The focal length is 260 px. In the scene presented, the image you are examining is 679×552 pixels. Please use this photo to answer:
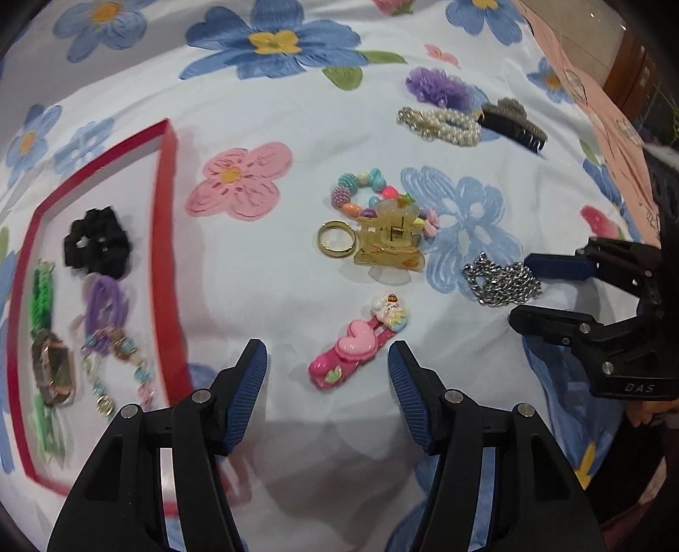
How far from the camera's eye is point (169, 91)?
215 mm

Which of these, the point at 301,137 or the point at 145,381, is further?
the point at 301,137

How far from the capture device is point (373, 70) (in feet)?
0.83

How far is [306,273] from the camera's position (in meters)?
0.14

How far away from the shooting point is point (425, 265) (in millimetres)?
147

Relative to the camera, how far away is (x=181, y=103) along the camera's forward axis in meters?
0.21

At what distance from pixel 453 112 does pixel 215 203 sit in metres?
0.24

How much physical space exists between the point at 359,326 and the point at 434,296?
0.05m

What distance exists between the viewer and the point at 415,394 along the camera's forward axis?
0.08 metres

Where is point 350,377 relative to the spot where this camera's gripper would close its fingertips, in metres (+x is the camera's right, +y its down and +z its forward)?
(0.011, 0.012, -0.012)

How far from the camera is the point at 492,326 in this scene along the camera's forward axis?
127 millimetres

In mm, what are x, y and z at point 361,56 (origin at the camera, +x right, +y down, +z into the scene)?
(49, -320, 274)

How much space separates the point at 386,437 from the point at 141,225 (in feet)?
0.67

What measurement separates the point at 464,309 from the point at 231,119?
0.24 metres

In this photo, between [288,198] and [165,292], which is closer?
[165,292]

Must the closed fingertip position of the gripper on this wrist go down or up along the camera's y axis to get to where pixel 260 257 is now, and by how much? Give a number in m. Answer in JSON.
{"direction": "up", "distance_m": 0.047}

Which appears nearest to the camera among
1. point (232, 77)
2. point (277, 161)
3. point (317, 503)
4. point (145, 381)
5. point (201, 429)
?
point (201, 429)

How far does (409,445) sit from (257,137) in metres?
0.23

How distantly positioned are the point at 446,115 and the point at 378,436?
281 mm

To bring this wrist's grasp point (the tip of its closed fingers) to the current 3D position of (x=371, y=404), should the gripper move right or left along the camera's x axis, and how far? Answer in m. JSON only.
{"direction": "right", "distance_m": 0.020}

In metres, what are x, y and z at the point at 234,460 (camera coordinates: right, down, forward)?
(-0.044, 0.086, 0.097)

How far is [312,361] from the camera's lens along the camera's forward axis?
0.12 m

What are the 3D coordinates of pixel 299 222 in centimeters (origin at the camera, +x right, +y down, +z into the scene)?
(-1.7, -3.4, 15.6)

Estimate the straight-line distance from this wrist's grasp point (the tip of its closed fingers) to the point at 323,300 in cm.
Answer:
2.4

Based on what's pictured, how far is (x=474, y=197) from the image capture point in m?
0.17

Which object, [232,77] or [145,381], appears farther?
[232,77]

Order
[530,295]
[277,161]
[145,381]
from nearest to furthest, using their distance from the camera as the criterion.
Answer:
[145,381], [530,295], [277,161]
